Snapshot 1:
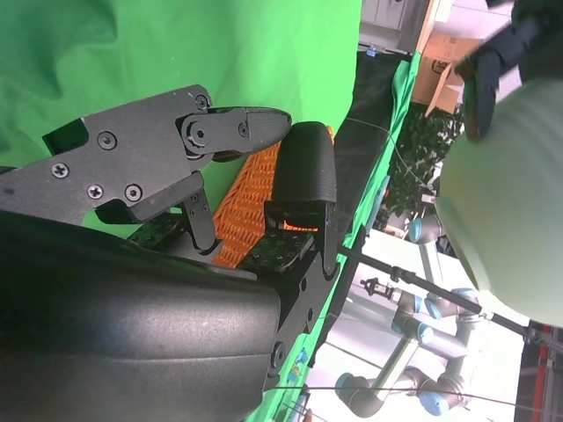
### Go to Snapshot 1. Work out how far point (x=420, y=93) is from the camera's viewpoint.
Approx. 2.20 meters

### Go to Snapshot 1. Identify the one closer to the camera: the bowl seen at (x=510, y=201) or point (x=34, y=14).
Point (x=34, y=14)

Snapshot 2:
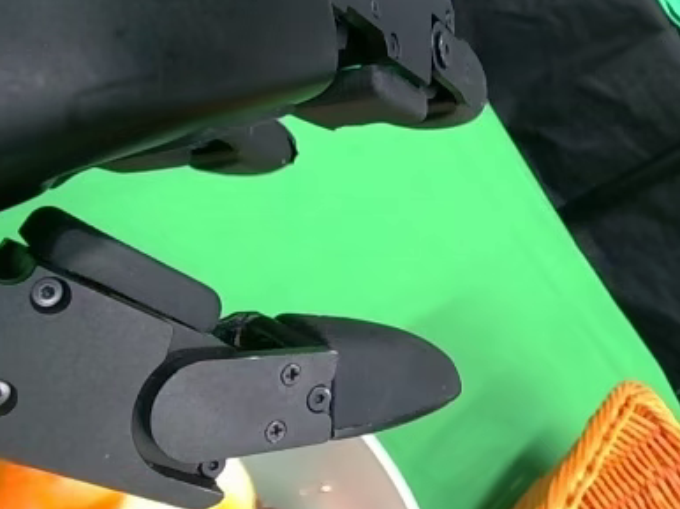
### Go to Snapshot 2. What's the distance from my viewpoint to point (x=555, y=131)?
Approx. 0.83 meters

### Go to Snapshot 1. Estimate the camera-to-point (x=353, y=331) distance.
Approx. 1.88 meters

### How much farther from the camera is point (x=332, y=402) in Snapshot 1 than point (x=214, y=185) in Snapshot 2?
1.41 meters

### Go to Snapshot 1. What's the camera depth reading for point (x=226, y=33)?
Approx. 0.29 meters

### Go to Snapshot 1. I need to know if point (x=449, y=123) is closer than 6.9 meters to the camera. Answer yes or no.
Yes

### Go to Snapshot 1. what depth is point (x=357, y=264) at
Approx. 1.47 meters

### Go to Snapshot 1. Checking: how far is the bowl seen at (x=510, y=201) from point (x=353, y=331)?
Approx. 1.79 meters

